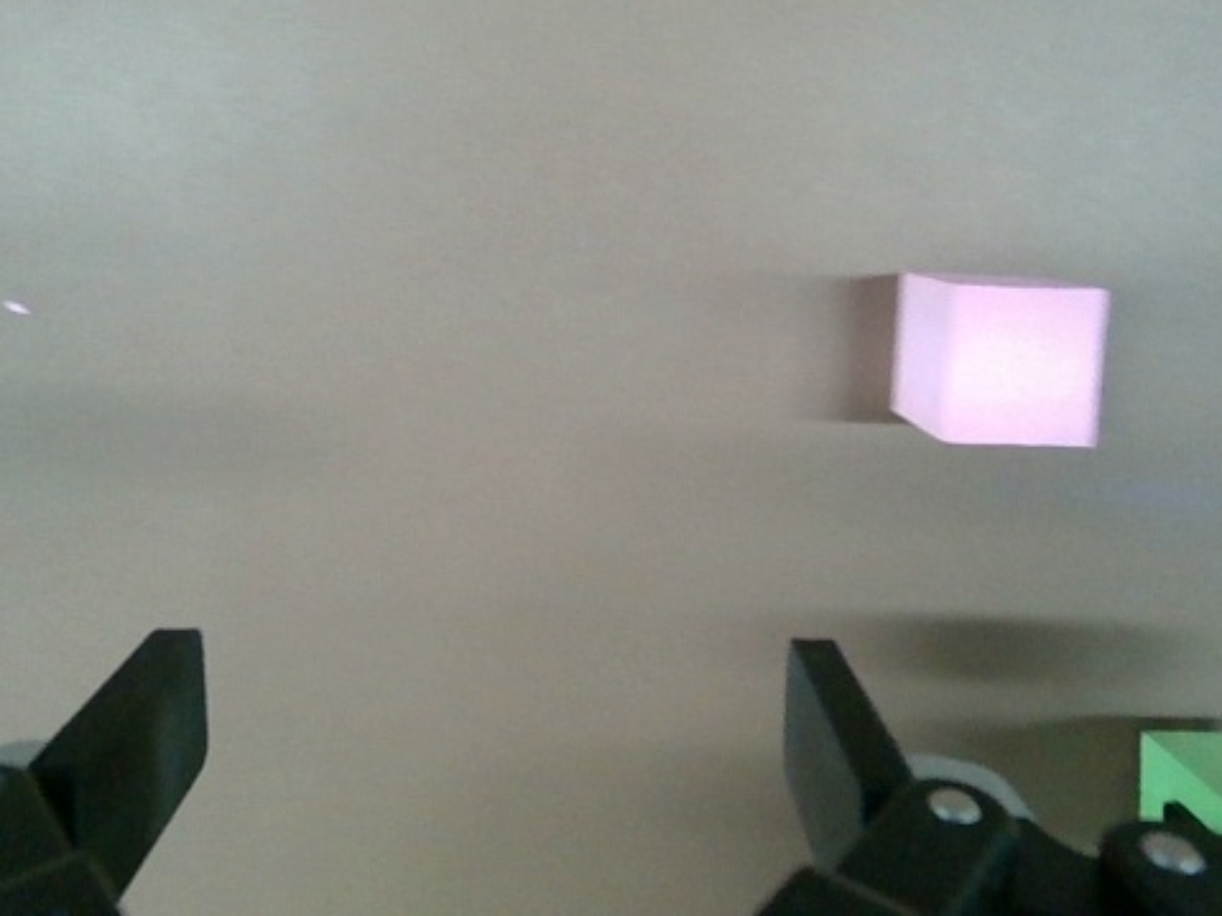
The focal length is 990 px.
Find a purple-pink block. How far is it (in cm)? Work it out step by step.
Position in the image: (996, 353)
Edges: (897, 355), (1101, 367)
Apparent span = sqrt((1101 - 897)**2 + (367 - 355)**2) = 204 px
Real span ~ 7.9 cm
Depth = focal length * real span / apparent span = 990 * 7.9 / 204 = 38.3 cm
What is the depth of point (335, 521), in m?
0.456
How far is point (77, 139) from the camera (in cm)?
43.2
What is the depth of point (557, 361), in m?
0.444
